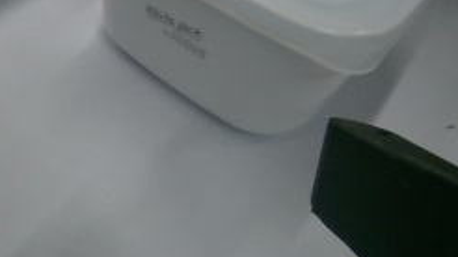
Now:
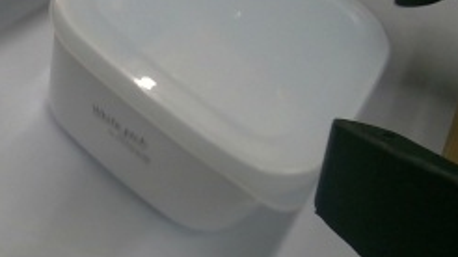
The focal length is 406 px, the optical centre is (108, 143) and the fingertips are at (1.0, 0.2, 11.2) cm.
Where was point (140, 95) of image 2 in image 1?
out of view
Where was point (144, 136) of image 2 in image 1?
[199, 26]
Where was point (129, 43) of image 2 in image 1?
out of view
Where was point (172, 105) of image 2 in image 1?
out of view
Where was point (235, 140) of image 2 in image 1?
[297, 4]
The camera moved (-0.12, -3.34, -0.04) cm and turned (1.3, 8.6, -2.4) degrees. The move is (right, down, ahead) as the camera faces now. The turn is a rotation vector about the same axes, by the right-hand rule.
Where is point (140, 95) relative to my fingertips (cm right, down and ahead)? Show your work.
Match in image 1: out of view, so can't triangulate
Estimated depth ≈ 12.7 cm
Right of the camera = (x − centre x) × depth / focal length = (140 − 108) × 12.7 / 406 = 1.0 cm
Down from the camera = (y − centre y) × depth / focal length = (95 − 143) × 12.7 / 406 = -1.5 cm
From the fingertips = (right, down, depth) − fingertips = (1.0, -1.5, 12.7) − (1.0, 0.2, 11.2) = (0.0, -1.7, 1.5) cm
Would closing now pinch that exact spot? no
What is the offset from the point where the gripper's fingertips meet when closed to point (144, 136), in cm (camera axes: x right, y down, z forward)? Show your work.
Match in image 1: (199, 26)
Lens distortion: small
Corrected for the turn = (199, 26) rotated by (-1.3, -8.6, 2.4) degrees = (141, 41)
Disparity in y = 41 − 136 = -95 px
Pixels from centre = 41 − 143 = -102 px
Depth = (focal length × move down − pixels from centre × move ahead) / disparity = (406 × (-3.34) − (-102) × (-0.04)) / (-95) = (-1356.04 − 4.08) / (-95) = -1360.12 / (-95) = 14.3 cm
Right of the camera = (x − centre x) × depth / focal length = (144 − 108) × 14.3 / 406 = 1.3 cm
Down from the camera = (y − centre y) × depth / focal length = (136 − 143) × 14.3 / 406 = -0.2 cm
From the fingertips = (right, down, depth) − fingertips = (1.3, -0.2, 14.3) − (1.0, 0.2, 11.2) = (0.3, -0.4, 3.1) cm
Would closing now pinch that exact spot? no
